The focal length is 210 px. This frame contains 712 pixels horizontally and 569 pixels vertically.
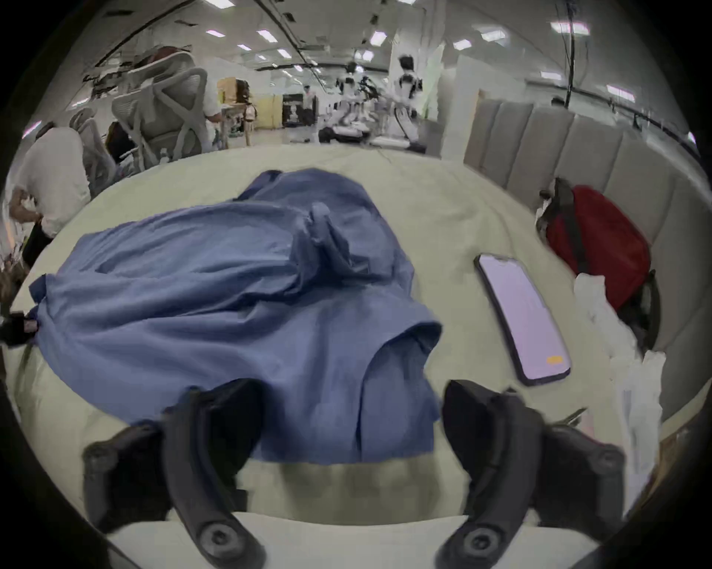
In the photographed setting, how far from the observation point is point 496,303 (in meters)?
0.17

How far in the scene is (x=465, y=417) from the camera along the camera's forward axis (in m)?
0.07

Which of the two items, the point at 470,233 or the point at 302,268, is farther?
the point at 470,233

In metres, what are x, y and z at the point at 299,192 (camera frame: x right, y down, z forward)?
(-0.073, -0.118, 0.249)

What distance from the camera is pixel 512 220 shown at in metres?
0.35

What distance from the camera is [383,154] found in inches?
24.60

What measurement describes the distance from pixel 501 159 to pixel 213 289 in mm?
819

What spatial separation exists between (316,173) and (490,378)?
0.974 ft

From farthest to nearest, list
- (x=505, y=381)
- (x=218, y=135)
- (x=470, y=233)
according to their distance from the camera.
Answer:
(x=218, y=135) → (x=470, y=233) → (x=505, y=381)

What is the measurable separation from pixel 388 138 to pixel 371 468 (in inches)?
115.52

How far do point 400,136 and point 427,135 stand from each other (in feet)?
1.96

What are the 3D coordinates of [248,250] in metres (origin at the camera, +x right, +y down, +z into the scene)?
(-0.099, -0.031, 0.176)

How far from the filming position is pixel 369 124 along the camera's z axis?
2.81 m

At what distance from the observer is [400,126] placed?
7.011ft

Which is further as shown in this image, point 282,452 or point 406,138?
point 406,138

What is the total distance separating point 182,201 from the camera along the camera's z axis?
11.19 inches

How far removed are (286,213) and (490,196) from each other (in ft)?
1.67

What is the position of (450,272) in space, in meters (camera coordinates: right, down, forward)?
(0.099, -0.012, 0.206)

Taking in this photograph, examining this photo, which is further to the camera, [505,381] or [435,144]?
[435,144]

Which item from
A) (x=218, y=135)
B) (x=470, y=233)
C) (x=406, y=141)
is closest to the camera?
(x=470, y=233)

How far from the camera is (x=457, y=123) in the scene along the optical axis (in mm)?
1935

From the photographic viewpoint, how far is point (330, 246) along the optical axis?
14.5cm

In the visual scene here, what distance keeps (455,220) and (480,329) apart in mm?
204
